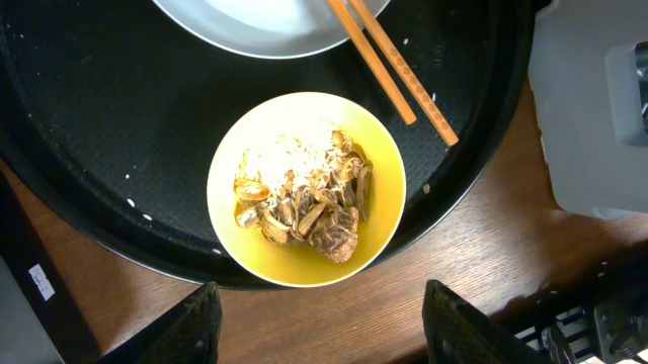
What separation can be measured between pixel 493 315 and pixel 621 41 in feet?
0.759

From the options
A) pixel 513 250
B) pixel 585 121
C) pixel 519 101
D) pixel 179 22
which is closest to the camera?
pixel 179 22

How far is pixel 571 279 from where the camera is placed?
30.4 cm

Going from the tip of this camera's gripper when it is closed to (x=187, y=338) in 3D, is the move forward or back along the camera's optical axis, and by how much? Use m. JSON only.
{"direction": "back", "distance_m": 0.022}

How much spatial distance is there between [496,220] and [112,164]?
300mm

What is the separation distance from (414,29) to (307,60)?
0.082 m

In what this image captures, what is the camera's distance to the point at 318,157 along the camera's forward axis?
0.744 ft

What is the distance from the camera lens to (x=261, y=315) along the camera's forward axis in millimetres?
262

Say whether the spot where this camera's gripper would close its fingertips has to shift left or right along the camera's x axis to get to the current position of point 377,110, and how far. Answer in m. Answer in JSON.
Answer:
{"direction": "right", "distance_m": 0.040}

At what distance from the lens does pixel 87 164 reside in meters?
0.218

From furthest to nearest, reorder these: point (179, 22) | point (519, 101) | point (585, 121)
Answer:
point (519, 101)
point (585, 121)
point (179, 22)

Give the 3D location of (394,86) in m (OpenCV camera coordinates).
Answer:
(0.044, -0.061, 0.208)

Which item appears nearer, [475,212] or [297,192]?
[297,192]

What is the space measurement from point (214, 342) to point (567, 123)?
0.910ft

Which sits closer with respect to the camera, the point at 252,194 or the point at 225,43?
the point at 225,43

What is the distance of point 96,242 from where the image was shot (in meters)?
0.210

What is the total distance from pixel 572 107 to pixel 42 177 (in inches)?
14.23

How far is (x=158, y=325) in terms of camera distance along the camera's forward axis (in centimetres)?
6.8

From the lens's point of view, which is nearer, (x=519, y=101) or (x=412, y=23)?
(x=412, y=23)

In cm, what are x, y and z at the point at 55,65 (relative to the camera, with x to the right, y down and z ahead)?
(-17.0, -7.4, 20.6)

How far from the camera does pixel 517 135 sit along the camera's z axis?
10.58 inches

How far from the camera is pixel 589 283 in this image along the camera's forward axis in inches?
12.11

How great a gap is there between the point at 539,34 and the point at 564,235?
176 mm

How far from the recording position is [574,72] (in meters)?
0.225

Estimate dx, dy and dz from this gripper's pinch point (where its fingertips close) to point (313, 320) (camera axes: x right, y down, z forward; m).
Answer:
(-0.008, 0.080, 0.175)

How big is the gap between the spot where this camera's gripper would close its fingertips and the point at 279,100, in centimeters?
12.3

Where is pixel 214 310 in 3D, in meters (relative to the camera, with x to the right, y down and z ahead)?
(-0.030, 0.035, 0.090)
